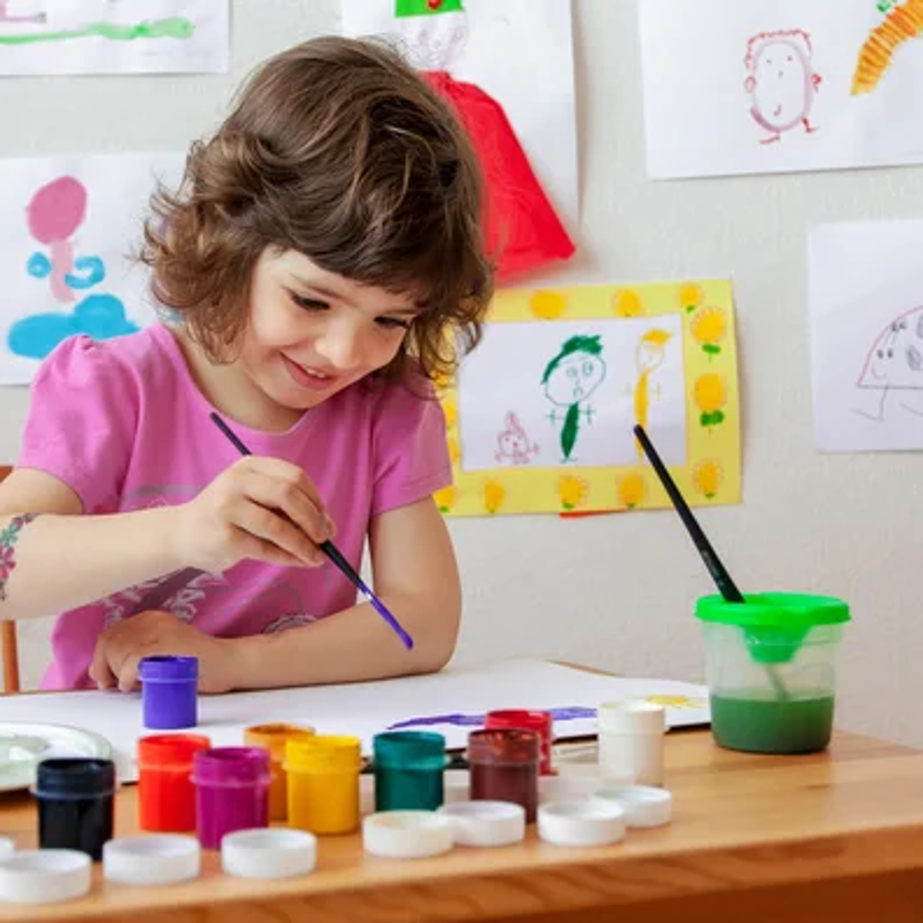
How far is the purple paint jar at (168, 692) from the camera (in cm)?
186.8
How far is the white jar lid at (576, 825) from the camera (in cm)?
134.2
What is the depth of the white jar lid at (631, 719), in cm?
160.2
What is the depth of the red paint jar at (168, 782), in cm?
139.9
